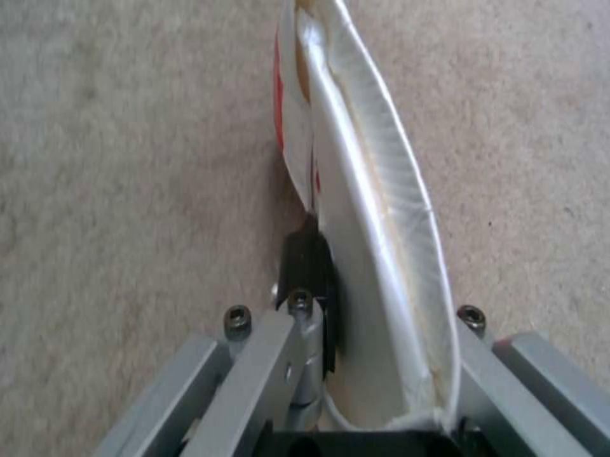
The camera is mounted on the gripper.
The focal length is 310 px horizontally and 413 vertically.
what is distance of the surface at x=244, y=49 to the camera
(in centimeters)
16.2 cm
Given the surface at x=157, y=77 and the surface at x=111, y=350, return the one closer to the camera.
The surface at x=111, y=350
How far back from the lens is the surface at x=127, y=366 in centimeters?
12.2 cm
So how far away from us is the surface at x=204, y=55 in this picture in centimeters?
15.5 cm
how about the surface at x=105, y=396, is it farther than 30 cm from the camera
No
